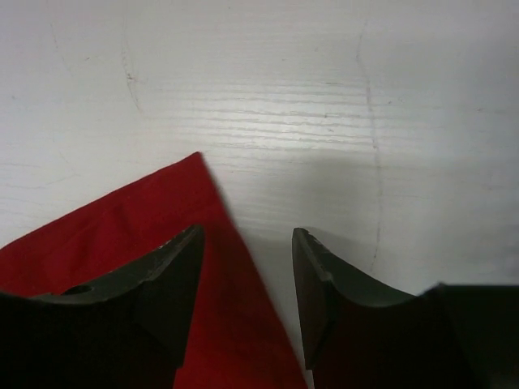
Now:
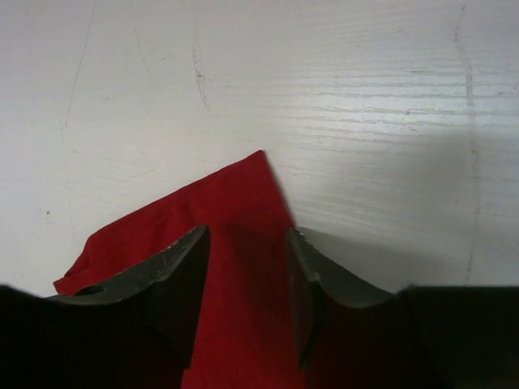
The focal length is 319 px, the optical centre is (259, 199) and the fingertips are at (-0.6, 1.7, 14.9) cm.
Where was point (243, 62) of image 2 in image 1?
[177, 67]
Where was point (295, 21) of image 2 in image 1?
[226, 33]
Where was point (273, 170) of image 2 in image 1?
[210, 169]
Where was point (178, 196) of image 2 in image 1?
[109, 200]
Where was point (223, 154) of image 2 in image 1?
[158, 155]
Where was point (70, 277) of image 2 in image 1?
out of view
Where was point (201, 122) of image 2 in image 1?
[133, 124]
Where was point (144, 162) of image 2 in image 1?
[65, 167]
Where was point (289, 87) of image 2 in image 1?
[222, 92]
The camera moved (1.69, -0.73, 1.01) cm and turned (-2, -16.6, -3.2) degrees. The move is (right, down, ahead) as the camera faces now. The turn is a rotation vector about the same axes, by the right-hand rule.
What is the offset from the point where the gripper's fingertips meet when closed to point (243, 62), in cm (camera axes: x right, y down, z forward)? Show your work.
Same point in image 1: (177, 67)
Lens distortion: small
With the camera's turn undone = (177, 67) rotated by (2, 16.6, 3.2) degrees = (278, 56)
Shift in x = 278 - 243 = 35 px
Pixels from centre = 278 - 259 = 19 px
Depth = (focal length · move right - pixels from centre · move ahead) / shift = (319 · 1.69 - 19 · 1.01) / 35 = (539.11 - 19.19) / 35 = 519.92 / 35 = 14.9 cm
Right of the camera = (x - centre x) · depth / focal length = (243 - 259) · 14.9 / 319 = -0.7 cm
Down from the camera = (y - centre y) · depth / focal length = (62 - 199) · 14.9 / 319 = -6.4 cm
From the fingertips = (right, down, depth) - fingertips = (-0.7, -6.4, 14.9) - (-0.6, 1.7, 14.9) = (-0.1, -8.1, 0.0) cm
Is that point where the fingertips would close? no
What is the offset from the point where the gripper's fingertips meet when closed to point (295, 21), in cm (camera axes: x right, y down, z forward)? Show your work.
Same point in image 1: (226, 33)
Lens distortion: small
With the camera's turn undone = (226, 33) rotated by (2, 16.6, 3.2) degrees = (330, 17)
Shift in x = 330 - 295 = 35 px
Pixels from centre = 330 - 259 = 71 px
Depth = (focal length · move right - pixels from centre · move ahead) / shift = (319 · 1.69 - 71 · 1.01) / 35 = (539.11 - 71.71) / 35 = 467.4 / 35 = 13.4 cm
Right of the camera = (x - centre x) · depth / focal length = (295 - 259) · 13.4 / 319 = 1.5 cm
Down from the camera = (y - centre y) · depth / focal length = (21 - 199) · 13.4 / 319 = -7.5 cm
From the fingertips = (right, down, depth) - fingertips = (1.5, -7.5, 13.4) - (-0.6, 1.7, 14.9) = (2.1, -9.2, -1.5) cm
Is that point where the fingertips would close? no
